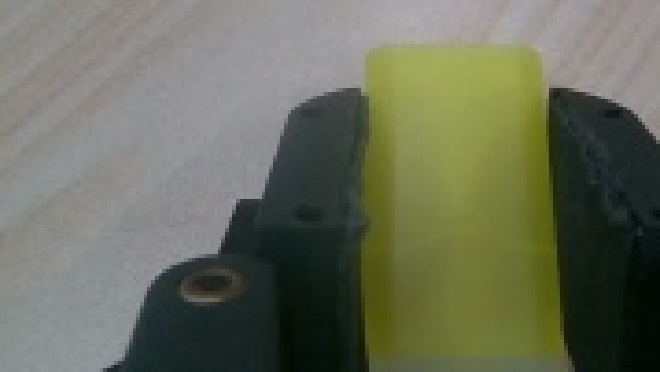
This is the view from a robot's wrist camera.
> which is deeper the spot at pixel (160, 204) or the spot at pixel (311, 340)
The spot at pixel (160, 204).
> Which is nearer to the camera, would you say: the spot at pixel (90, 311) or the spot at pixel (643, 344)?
The spot at pixel (643, 344).
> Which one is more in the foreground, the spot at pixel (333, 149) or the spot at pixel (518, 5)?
The spot at pixel (333, 149).
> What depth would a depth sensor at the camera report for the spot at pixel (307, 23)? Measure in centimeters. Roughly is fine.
~12 cm.
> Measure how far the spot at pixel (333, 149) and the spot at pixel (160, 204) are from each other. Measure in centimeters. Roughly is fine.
~4 cm.
